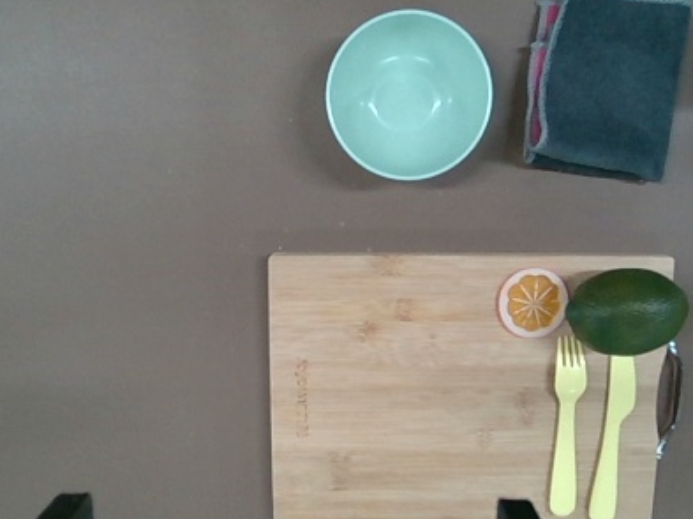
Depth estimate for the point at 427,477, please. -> Close to 58.6 cm.
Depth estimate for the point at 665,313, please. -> The depth is 49.4 cm.
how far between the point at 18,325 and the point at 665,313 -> Around 52.0 cm, point to point.
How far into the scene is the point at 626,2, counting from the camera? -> 51.9 cm.
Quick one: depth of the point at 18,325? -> Close to 58.0 cm.
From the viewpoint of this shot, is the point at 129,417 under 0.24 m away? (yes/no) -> no
